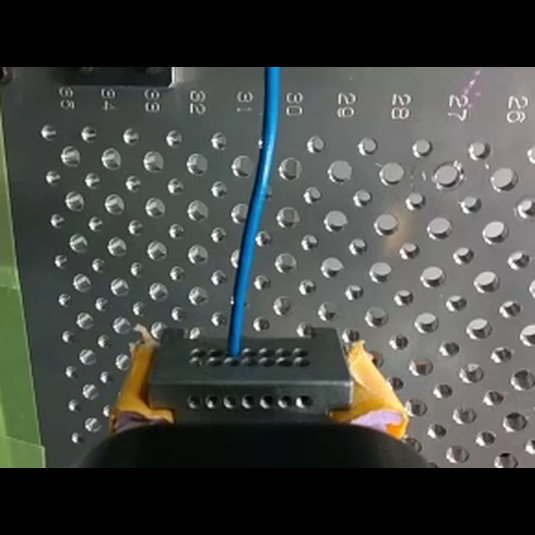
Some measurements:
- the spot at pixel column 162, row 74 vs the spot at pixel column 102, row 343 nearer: the spot at pixel column 162, row 74
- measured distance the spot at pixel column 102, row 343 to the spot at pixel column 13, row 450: 3.8 inches
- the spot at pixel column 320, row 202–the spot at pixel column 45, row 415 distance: 7.5 inches
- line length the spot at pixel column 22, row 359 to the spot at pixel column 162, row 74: 6.6 inches
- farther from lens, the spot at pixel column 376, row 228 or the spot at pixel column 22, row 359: the spot at pixel column 22, row 359
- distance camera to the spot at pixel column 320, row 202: 9.0 inches
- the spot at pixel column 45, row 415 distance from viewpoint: 11.7 inches
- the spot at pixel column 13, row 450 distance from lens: 12.2 inches
